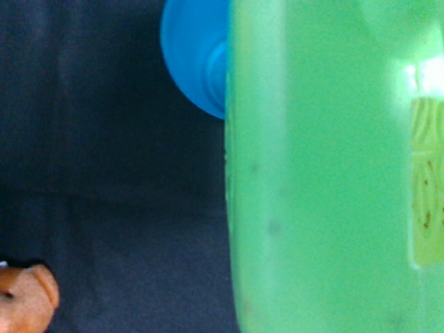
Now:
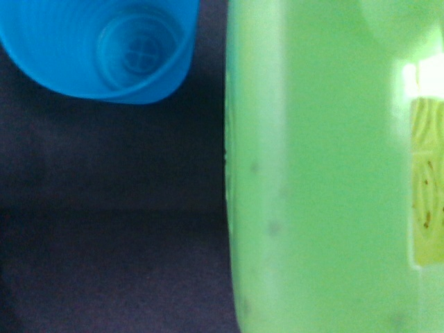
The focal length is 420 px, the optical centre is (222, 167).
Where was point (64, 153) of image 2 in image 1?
[164, 156]
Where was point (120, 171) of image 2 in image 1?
[212, 178]
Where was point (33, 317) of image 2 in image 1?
[119, 302]
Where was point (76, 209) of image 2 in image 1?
[169, 208]
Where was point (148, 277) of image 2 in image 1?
[227, 277]
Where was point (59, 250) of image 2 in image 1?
[149, 243]
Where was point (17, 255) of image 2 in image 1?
[111, 244]
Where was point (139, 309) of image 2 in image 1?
[216, 305]
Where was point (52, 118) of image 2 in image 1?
[157, 123]
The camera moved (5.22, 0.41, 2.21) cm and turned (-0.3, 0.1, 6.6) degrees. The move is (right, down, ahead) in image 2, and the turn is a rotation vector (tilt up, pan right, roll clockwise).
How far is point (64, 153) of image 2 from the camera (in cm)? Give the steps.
In image 1: (164, 156)
Lens distortion: small
Corrected for the turn = (164, 156) rotated by (0.3, -0.1, -6.6) degrees = (162, 161)
Parallax in x = 162 - 64 = 98 px
Pixels from centre = 162 - 222 = -60 px
Depth = (focal length * move right - pixels from centre * move ahead) / parallax = (420 * 5.22 - (-60) * 2.21) / 98 = (2192.4 - (-132.6)) / 98 = 2325 / 98 = 23.7 cm
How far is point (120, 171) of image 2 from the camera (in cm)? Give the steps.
In image 1: (212, 178)
Lens distortion: small
Corrected for the turn = (212, 178) rotated by (0.3, -0.1, -6.6) degrees = (212, 177)
Parallax in x = 212 - 120 = 92 px
Pixels from centre = 212 - 222 = -10 px
Depth = (focal length * move right - pixels from centre * move ahead) / parallax = (420 * 5.22 - (-10) * 2.21) / 92 = (2192.4 - (-22.1)) / 92 = 2214.5 / 92 = 24.1 cm
